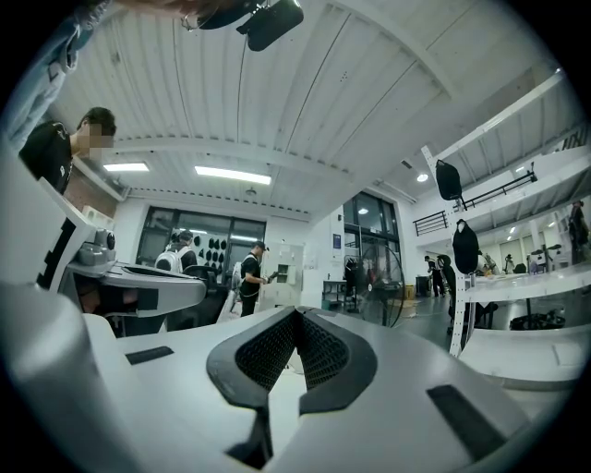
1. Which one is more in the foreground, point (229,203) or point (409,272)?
Point (229,203).
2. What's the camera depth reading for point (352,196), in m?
2.45 metres.
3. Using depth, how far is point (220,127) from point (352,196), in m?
2.39 metres.
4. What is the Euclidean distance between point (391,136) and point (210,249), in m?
4.22 metres.
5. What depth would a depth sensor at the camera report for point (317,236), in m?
3.91 metres.
